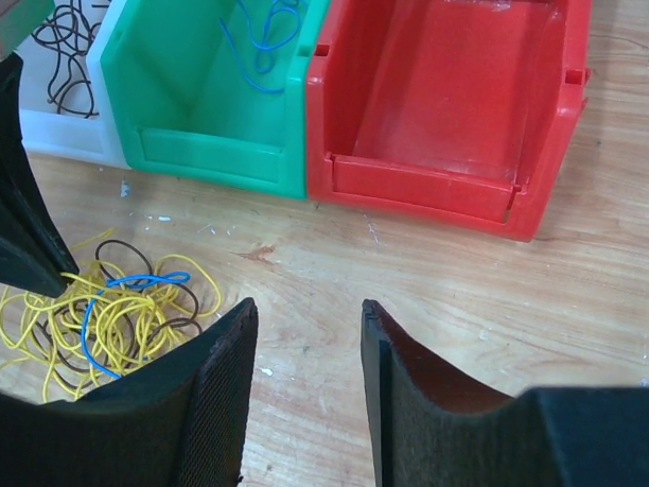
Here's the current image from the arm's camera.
Would turning the camera left reduce the error in centring the green bin at <202, 85>? yes
Starting from the middle of the photo, should the arm slide right or left to touch the green bin at <202, 85>? left
